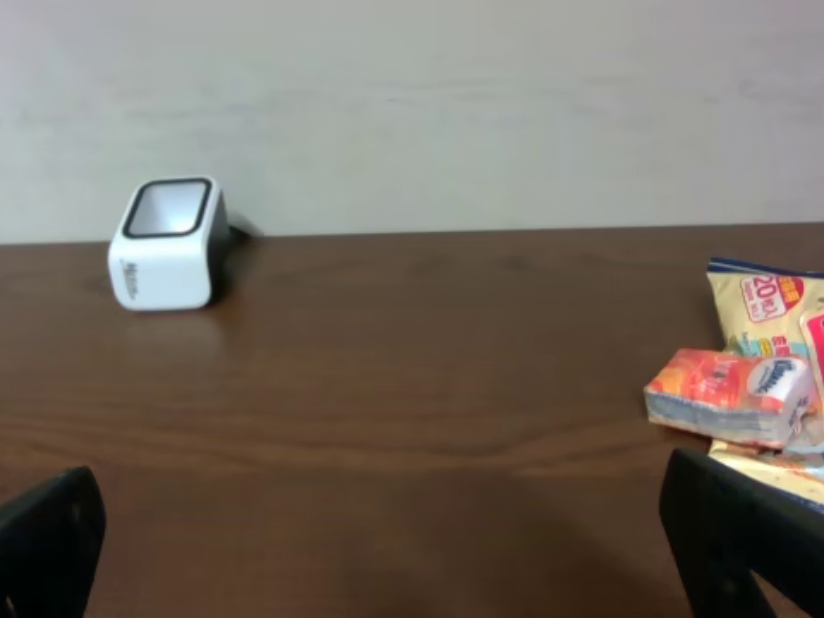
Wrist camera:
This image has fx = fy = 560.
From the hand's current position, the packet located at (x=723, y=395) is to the right.
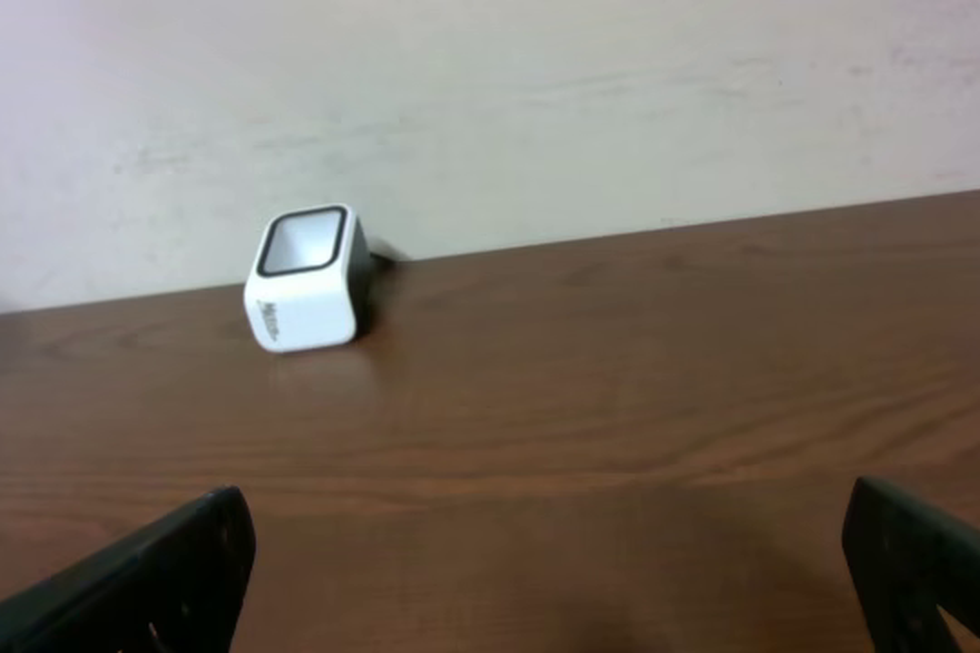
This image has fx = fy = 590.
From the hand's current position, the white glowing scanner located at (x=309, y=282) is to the left.
